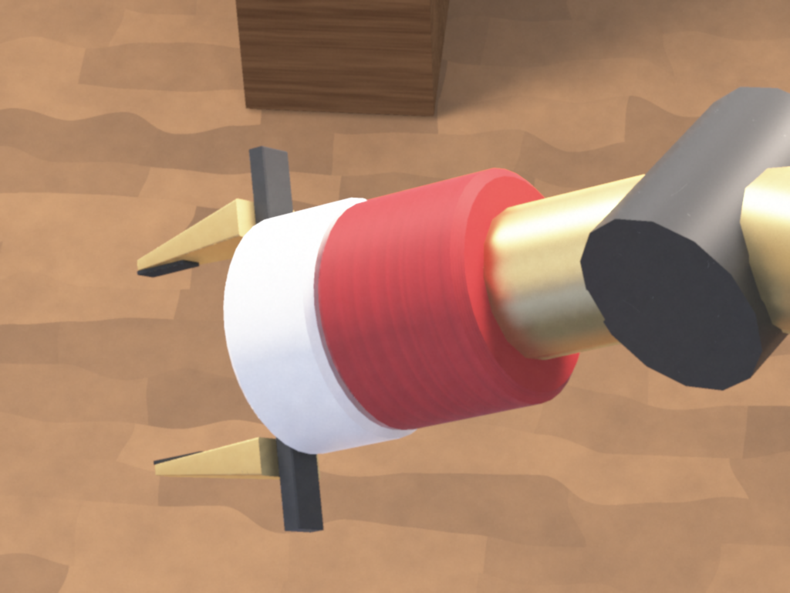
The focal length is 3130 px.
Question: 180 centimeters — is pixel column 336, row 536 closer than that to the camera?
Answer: Nope

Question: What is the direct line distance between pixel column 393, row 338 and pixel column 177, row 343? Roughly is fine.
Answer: About 160 centimeters.

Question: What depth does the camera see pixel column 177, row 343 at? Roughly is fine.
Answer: It's roughly 251 centimeters from the lens.

